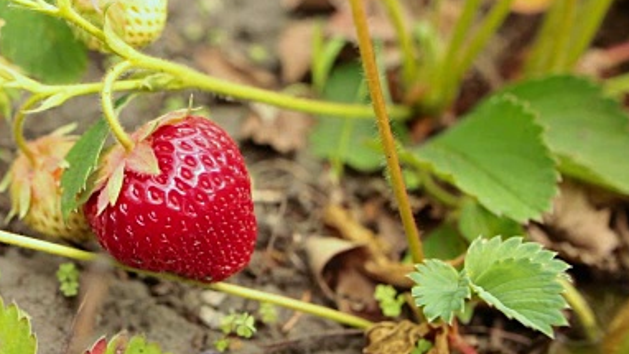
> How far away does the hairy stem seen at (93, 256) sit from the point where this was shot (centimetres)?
30.1 centimetres.
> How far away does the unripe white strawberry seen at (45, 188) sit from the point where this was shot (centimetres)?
30.4 centimetres.
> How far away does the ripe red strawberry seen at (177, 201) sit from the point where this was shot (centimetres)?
28.1 centimetres.
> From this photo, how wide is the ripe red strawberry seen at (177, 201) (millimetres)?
30 millimetres.
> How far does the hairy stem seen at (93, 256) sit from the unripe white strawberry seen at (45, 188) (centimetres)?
1.7 centimetres.
